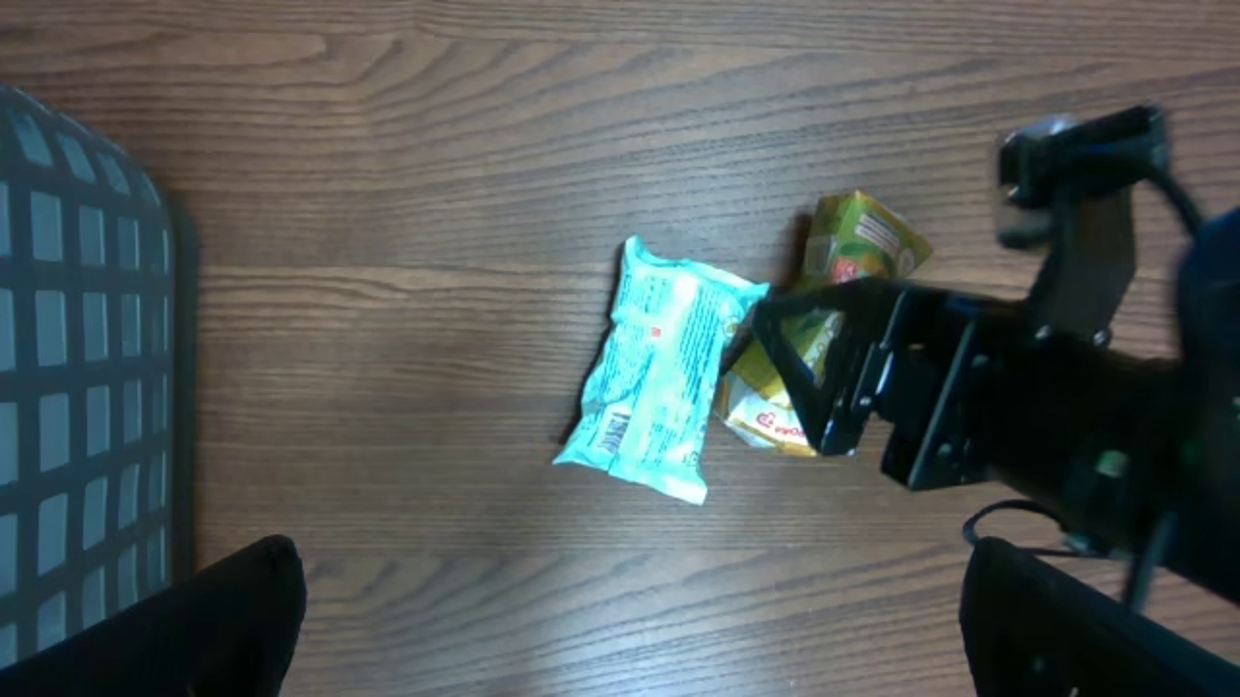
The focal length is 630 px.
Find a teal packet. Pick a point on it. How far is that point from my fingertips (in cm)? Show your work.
Where the fingertips would meet: at (615, 573), depth ≈ 9.5 cm
Teal packet: at (682, 306), depth ≈ 32.6 cm
Ahead = object depth − fingertip depth = 32.6 − 9.5 = 23.1 cm
Right of the fingertips ≈ 3.3 cm
Down from the fingertips ≈ -5.6 cm
Distance = √(ahead² + right² + down²) = √(23.1² + 3.3² + (-5.6)²) = 24.0 cm
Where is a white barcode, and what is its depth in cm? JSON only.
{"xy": [617, 424], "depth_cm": 32.9}
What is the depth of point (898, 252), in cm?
30.1
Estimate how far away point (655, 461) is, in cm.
33.5
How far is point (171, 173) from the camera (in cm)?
33.3
